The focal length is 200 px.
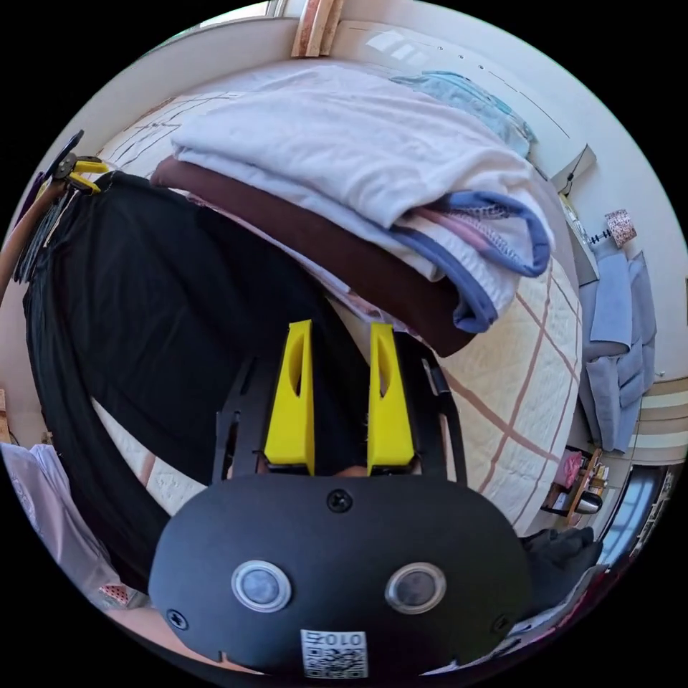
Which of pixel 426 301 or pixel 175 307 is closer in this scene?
pixel 426 301

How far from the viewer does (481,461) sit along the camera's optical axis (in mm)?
198

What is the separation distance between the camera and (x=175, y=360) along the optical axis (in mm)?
150

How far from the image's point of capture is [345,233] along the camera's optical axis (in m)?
0.096

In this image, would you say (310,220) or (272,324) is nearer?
(310,220)

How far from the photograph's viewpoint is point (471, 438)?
19.9cm

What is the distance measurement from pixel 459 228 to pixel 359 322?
13.3cm

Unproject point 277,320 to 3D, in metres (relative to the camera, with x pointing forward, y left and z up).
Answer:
(0.164, 0.056, 0.027)

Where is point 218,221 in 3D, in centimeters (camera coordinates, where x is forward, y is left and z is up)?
(16.7, 13.9, 14.5)

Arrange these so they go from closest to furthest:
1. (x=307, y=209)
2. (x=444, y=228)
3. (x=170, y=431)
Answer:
(x=444, y=228) → (x=307, y=209) → (x=170, y=431)

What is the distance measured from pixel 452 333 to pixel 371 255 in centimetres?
6.4

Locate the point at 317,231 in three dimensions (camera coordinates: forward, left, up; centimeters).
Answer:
(10.0, 1.5, 6.8)

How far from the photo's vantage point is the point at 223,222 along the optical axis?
168mm

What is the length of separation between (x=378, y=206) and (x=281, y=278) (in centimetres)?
12.0

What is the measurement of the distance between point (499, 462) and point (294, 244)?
0.339 m

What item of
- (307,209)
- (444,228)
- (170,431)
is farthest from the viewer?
(170,431)

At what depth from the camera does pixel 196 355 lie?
15.4 centimetres

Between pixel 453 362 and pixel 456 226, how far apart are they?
170 millimetres

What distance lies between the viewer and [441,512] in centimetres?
4.1

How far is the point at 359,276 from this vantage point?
10.7 cm

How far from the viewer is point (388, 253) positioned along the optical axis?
0.094m

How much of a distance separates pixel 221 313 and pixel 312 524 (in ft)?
0.585

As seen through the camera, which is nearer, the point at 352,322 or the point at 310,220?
the point at 310,220
